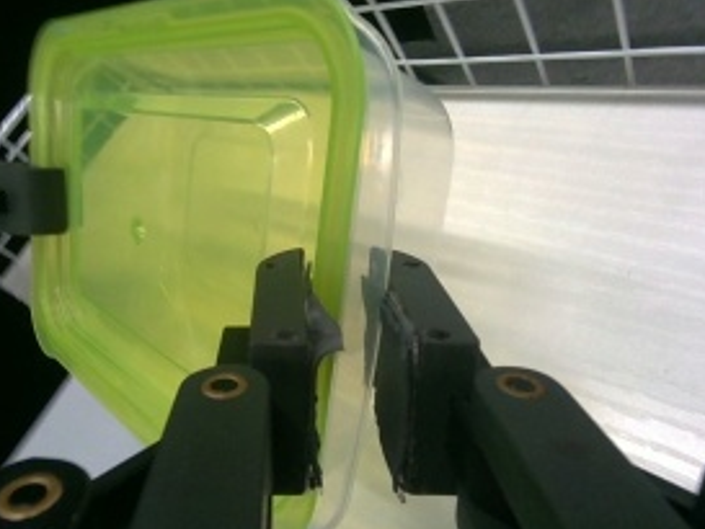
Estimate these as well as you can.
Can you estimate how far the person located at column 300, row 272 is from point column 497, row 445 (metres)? Can't see any person.
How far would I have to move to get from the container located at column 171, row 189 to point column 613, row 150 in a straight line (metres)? 0.134 m.
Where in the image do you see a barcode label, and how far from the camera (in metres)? Not in frame.
